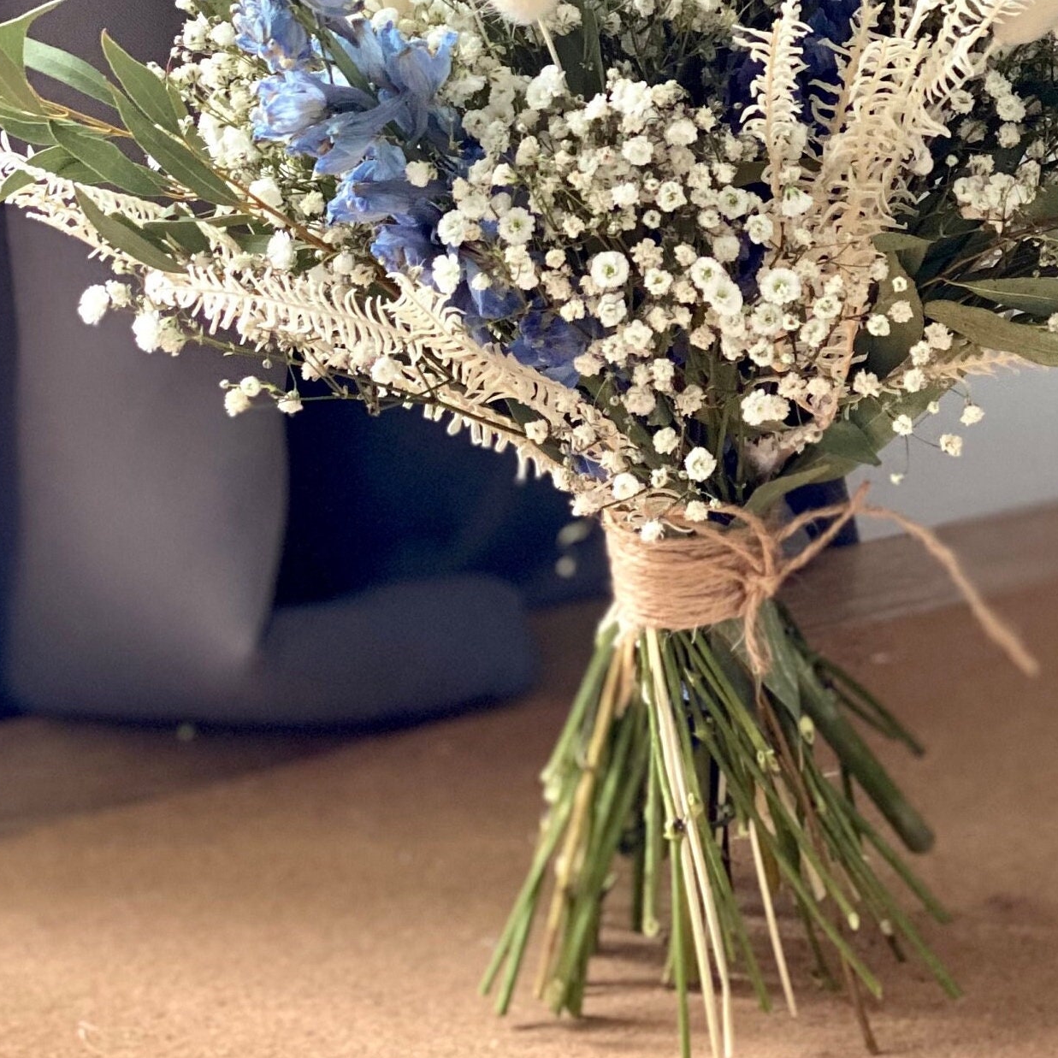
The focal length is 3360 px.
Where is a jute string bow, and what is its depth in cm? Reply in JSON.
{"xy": [762, 573], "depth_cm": 69.9}
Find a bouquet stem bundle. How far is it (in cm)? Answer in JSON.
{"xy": [724, 826], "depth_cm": 72.5}
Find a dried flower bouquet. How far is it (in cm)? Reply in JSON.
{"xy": [676, 66], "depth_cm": 64.9}
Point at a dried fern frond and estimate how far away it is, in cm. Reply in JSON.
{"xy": [252, 289], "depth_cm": 64.6}
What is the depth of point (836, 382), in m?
0.652
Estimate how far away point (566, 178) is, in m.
0.626
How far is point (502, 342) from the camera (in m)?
0.658
